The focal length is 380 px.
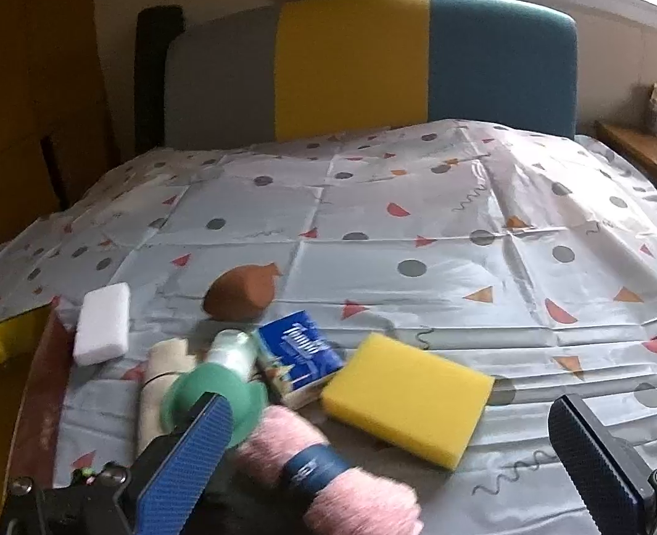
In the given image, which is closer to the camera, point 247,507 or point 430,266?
point 247,507

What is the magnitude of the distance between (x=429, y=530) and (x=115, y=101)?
169.1 centimetres

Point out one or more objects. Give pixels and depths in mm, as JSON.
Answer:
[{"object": "beige roll", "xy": [161, 383], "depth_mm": 260}, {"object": "white sponge", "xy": [103, 323], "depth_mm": 327}, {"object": "dotted bed sheet", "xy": [516, 285], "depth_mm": 350}, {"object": "pink yarn skein", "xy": [335, 487], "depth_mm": 181}, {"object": "blue tissue pack", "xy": [300, 346], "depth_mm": 285}, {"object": "yellow sponge", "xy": [410, 396], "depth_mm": 235}]

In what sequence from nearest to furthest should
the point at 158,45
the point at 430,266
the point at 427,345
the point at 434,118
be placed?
1. the point at 427,345
2. the point at 430,266
3. the point at 434,118
4. the point at 158,45

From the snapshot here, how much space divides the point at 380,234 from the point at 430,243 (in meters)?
0.063

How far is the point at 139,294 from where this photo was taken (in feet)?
1.324

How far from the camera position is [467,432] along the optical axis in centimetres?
20.6

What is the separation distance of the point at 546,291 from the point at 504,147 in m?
0.303

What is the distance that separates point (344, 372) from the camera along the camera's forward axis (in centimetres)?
25.9

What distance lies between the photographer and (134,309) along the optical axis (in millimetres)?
382

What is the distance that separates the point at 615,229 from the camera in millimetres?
368

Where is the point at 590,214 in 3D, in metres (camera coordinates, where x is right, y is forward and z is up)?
(0.322, 0.388, 0.070)

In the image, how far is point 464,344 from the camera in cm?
30.1

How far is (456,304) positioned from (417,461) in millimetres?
164

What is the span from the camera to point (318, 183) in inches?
24.15

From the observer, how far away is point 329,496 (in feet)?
0.581

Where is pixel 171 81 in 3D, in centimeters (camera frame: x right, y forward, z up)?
(-48.4, 95.9, 54.4)

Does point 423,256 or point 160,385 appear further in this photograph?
point 423,256
